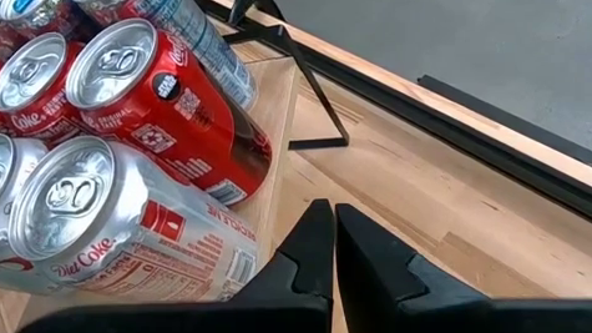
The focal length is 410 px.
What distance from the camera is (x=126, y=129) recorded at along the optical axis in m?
0.19

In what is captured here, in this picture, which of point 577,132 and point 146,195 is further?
point 577,132

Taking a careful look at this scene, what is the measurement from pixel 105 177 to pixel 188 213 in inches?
1.59

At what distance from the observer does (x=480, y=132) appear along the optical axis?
368 millimetres

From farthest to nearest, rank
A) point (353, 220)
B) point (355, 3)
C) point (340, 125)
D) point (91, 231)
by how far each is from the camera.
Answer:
point (355, 3) > point (340, 125) > point (91, 231) > point (353, 220)

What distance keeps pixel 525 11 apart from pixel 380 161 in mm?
1347

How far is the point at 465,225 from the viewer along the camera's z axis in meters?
0.36

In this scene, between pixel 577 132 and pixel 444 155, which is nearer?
pixel 444 155

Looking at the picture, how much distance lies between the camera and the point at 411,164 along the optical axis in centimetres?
40.2

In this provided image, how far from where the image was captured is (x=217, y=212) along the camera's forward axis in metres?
0.22

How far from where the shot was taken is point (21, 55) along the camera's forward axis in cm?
23.7

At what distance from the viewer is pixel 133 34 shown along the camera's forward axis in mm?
198

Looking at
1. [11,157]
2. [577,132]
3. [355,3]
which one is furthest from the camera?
[355,3]

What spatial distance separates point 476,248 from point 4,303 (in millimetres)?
583

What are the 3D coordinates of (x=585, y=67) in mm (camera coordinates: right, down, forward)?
(913, -311, 1231)

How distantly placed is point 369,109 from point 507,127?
142 millimetres

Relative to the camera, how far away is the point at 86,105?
0.19 m

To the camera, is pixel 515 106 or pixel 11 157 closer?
pixel 11 157

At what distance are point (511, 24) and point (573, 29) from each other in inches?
7.61

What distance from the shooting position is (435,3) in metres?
1.58

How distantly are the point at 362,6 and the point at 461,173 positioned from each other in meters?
1.54

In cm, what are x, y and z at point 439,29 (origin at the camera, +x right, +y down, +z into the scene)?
(55.4, -53.0, 152.1)

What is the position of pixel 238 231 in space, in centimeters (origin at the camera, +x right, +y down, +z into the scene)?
(-3.3, 3.7, 23.7)
